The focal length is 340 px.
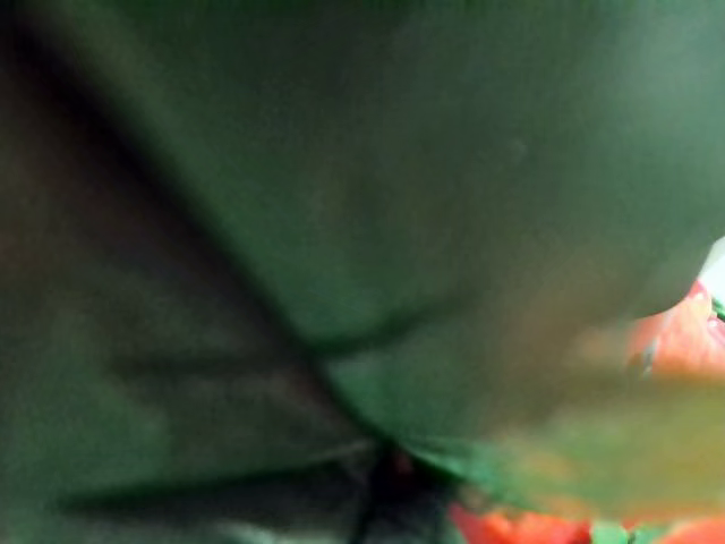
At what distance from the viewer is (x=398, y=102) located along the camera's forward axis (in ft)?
0.21

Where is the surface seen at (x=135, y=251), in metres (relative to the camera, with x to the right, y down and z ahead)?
(-0.049, -0.007, 0.071)

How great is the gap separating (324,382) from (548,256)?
0.232ft

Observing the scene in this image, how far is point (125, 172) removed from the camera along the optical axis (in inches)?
2.62

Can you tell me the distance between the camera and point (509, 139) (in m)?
0.08

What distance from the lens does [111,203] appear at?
0.07 m

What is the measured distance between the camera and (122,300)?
0.07m

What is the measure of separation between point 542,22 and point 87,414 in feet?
0.39

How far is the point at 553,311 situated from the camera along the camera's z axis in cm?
10.1

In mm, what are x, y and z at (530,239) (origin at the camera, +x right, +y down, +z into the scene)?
(42, -11, 90)

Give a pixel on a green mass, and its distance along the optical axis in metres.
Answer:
(339, 203), 0.075 metres

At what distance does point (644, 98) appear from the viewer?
7.5 cm

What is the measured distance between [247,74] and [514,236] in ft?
0.23

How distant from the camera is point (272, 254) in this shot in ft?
0.26

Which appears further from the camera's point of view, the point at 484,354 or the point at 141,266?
the point at 484,354

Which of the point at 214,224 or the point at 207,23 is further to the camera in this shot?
the point at 214,224

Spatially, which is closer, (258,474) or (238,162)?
(238,162)

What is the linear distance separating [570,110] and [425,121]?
0.109ft
